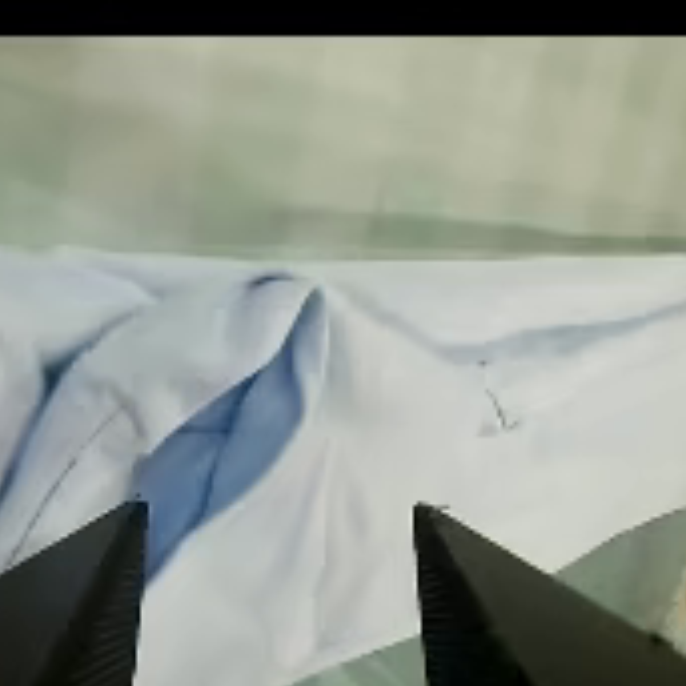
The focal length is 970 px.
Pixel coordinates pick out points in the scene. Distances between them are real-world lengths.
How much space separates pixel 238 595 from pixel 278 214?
130 millimetres

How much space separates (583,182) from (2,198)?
0.273 meters

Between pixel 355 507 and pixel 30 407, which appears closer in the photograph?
pixel 30 407

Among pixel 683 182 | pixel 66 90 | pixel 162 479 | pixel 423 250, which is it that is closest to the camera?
pixel 66 90

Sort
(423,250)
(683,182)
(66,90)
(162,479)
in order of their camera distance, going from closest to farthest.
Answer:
(66,90) → (162,479) → (423,250) → (683,182)

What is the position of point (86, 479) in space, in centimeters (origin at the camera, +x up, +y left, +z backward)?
(-3.7, 6.9, -25.6)

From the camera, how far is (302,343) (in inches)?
12.02

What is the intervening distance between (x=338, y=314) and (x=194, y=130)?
0.299ft

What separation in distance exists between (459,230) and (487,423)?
3.84 inches

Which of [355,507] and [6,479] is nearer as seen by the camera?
[6,479]

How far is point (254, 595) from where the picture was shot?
12.88 inches

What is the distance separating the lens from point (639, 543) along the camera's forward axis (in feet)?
2.015

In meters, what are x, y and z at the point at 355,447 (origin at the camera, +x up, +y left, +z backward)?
(-0.038, -0.004, -0.346)

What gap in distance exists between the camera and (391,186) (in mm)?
317

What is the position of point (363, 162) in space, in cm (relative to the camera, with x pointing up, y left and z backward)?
(5.6, -0.6, -30.2)

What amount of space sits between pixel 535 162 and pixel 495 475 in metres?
0.140

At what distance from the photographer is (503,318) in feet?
1.314

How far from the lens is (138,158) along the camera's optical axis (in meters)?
0.236

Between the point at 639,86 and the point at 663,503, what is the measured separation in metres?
0.297

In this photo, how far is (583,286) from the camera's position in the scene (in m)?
0.447

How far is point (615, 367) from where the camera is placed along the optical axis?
49.9 cm

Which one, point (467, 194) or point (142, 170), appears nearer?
point (142, 170)

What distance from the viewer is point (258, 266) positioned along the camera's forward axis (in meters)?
0.283
